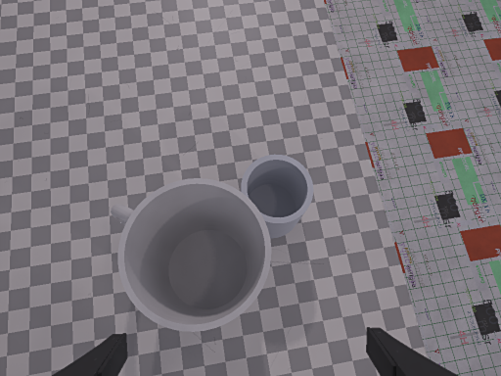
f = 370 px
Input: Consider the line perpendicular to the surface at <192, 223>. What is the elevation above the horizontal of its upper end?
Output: About 6°
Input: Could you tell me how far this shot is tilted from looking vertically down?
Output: About 18°
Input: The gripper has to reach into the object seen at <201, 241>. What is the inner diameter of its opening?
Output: About 9.0cm
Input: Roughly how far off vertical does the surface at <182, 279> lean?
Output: About 90°
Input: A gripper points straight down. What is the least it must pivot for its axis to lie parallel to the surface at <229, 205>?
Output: About 4°
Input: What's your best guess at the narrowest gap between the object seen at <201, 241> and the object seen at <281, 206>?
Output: About 0.7cm
